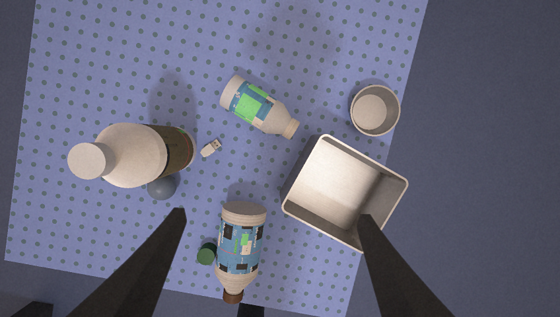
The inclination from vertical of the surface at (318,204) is 90°.
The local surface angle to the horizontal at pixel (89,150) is 0°.
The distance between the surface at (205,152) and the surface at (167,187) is 7.3 cm.
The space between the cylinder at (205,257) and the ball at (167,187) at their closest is 9.2 cm.
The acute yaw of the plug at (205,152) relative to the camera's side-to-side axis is 37°.
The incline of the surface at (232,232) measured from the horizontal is 18°.
